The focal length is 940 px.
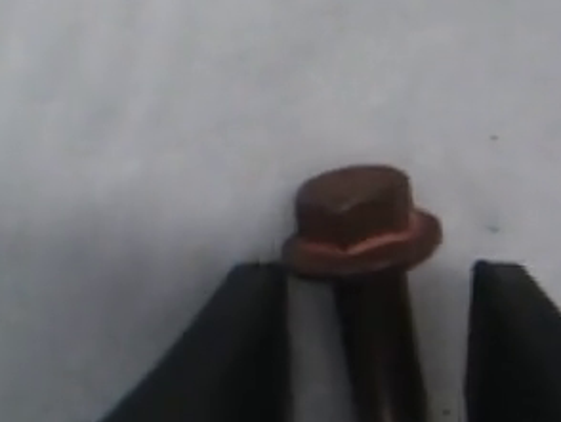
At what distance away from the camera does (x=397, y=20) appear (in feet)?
0.390

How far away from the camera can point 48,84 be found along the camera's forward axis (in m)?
0.107

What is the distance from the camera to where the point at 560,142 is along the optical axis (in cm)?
13.0

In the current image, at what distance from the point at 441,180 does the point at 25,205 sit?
5.2cm

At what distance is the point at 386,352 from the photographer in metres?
0.114

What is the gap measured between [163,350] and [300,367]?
17mm

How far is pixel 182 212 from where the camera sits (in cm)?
11.4

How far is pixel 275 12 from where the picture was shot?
113mm

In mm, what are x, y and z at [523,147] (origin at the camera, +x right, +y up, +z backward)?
(34, 8, -128)

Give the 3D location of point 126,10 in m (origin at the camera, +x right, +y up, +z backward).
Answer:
(-0.018, 0.023, -0.108)

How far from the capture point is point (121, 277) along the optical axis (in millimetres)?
113

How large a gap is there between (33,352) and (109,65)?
0.033m

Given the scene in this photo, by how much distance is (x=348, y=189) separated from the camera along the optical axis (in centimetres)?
10.9

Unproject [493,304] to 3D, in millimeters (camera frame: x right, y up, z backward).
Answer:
(23, -10, -104)

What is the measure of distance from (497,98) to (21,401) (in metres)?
0.069

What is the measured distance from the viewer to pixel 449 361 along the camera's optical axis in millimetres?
127

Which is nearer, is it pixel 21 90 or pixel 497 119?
pixel 21 90

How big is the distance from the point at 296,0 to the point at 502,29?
1.18 inches
